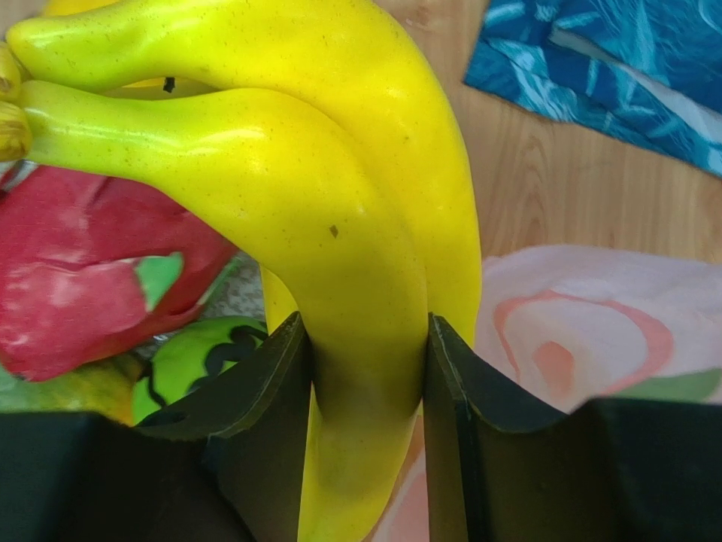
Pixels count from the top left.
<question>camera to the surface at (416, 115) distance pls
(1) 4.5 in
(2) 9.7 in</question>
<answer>(1)</answer>
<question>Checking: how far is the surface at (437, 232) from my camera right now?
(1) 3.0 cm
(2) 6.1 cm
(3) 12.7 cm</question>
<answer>(3)</answer>
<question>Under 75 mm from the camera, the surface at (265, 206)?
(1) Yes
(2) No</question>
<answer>(2)</answer>
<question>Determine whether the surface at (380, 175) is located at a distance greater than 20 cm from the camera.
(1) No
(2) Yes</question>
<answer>(1)</answer>
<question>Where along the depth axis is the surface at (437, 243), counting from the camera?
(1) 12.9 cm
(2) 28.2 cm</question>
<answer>(1)</answer>
